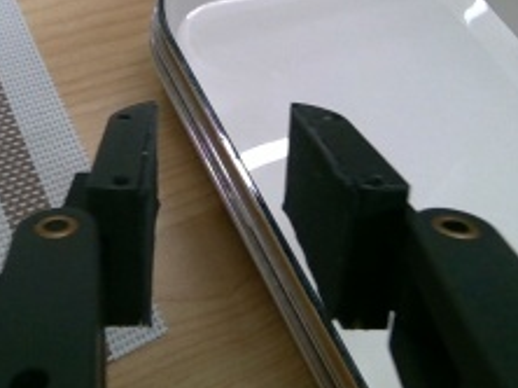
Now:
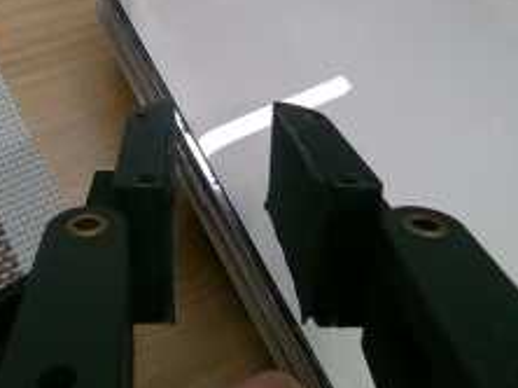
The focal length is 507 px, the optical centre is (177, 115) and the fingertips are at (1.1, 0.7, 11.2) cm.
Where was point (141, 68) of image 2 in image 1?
[194, 102]
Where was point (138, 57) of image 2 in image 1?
[192, 91]
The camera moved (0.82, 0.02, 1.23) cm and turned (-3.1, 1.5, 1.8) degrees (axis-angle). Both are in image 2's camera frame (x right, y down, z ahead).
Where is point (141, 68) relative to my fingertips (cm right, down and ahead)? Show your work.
Same point in image 1: (194, 102)
Lens distortion: small
With the camera's turn undone = (194, 102) rotated by (3.1, -1.5, -1.8) degrees = (180, 74)
Shift in x = 180 - 141 = 39 px
Pixels from centre = 180 - 177 = 3 px
Depth = (focal length * move right - pixels from centre * move ahead) / shift = (507 * 0.82 - 3 * 1.23) / 39 = (415.74 - 3.69) / 39 = 412.05 / 39 = 10.6 cm
Right of the camera = (x - centre x) * depth / focal length = (141 - 177) * 10.6 / 507 = -0.8 cm
Down from the camera = (y - centre y) * depth / focal length = (68 - 115) * 10.6 / 507 = -1.0 cm
Offset = (right, down, depth) - fingertips = (-0.8, -1.0, 10.6) - (1.1, 0.7, 11.2) = (-1.9, -1.7, -0.6) cm
Would closing now pinch that exact spot? maybe
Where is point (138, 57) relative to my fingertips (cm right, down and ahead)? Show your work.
Same point in image 1: (192, 91)
Lens distortion: small
With the camera's turn undone = (192, 91) rotated by (3.1, -1.5, -1.8) degrees = (178, 63)
Shift in x = 178 - 138 = 40 px
Pixels from centre = 178 - 177 = 1 px
Depth = (focal length * move right - pixels from centre * move ahead) / shift = (507 * 0.82 - 1 * 1.23) / 40 = (415.74 - 1.23) / 40 = 414.51 / 40 = 10.4 cm
Right of the camera = (x - centre x) * depth / focal length = (138 - 177) * 10.4 / 507 = -0.8 cm
Down from the camera = (y - centre y) * depth / focal length = (57 - 115) * 10.4 / 507 = -1.2 cm
Offset = (right, down, depth) - fingertips = (-0.8, -1.2, 10.4) - (1.1, 0.7, 11.2) = (-1.9, -1.9, -0.8) cm
Would closing now pinch that exact spot? no
